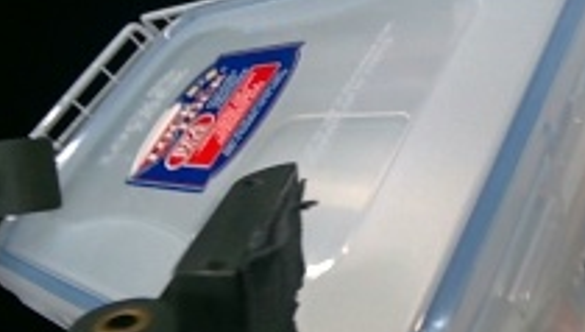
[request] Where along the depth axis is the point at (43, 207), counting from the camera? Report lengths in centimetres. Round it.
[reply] Maybe 21 cm.
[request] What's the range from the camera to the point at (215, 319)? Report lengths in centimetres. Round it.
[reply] About 7 cm.
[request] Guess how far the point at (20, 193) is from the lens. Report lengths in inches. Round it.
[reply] Roughly 8 in.
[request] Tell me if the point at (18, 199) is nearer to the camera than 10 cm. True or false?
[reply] false
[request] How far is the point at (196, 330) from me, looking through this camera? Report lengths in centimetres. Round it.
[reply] Close to 7 cm.
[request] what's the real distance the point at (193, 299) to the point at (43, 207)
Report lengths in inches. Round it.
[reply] It comes to 6 in.
